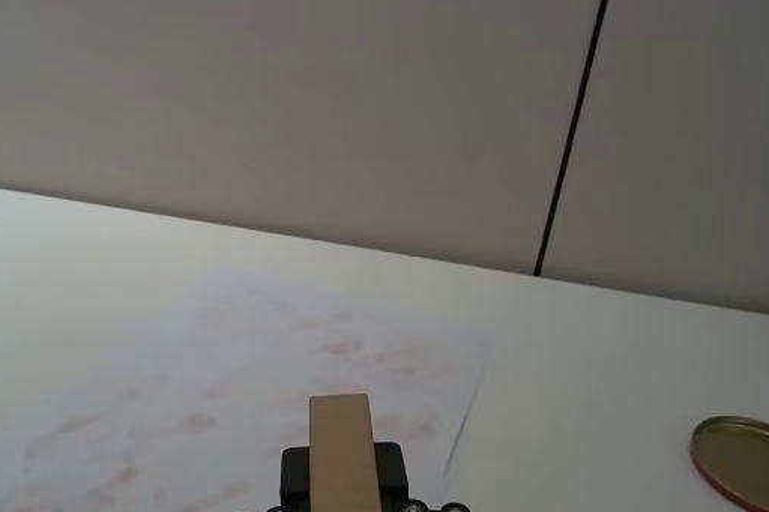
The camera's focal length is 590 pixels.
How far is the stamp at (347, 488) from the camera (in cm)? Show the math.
Real span ≈ 1.8 cm
Endpoints: (310, 491), (378, 487)
Apparent span = sqrt((378 - 310)^2 + (491 - 487)^2) = 68 px
Distance = focal length * real span / apparent span = 590 * 1.8 / 68 = 15.6 cm
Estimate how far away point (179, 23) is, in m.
0.42
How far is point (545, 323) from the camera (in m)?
0.39
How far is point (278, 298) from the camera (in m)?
0.41
